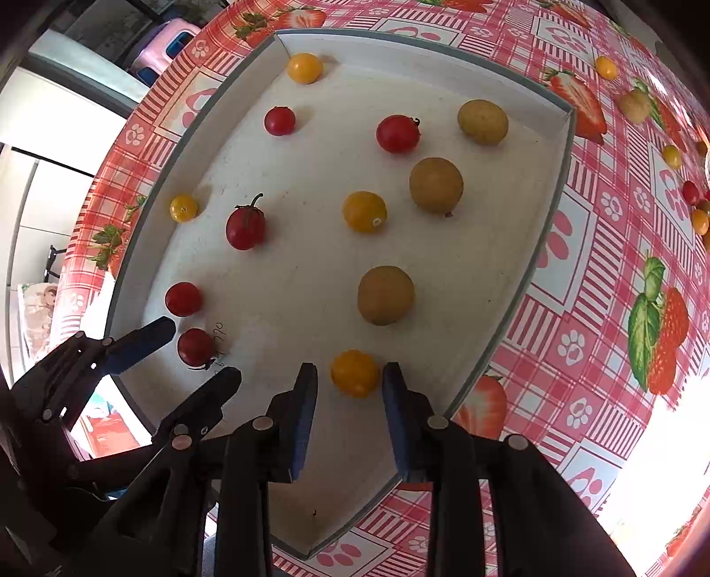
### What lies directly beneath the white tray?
A red and white patterned cloth with strawberry prints lies beneath the white tray.

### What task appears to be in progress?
The gripper appears to be picking up or placing small, round pieces of produce at the tray.

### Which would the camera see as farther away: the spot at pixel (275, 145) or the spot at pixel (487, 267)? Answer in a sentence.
The spot at pixel (275, 145) is further.

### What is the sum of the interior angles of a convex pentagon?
The interior angles of a convex pentagon sum to 540 degrees.

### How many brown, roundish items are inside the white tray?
There are three brown, roundish items inside the white tray.

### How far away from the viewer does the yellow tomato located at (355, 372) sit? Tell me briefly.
Somewhere near 4.4 inches.

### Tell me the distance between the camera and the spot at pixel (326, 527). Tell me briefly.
Approximately 5.1 inches.

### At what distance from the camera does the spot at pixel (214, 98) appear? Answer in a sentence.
The spot at pixel (214, 98) sits about 5.1 inches away.

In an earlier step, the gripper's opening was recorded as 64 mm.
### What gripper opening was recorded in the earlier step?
64 mm

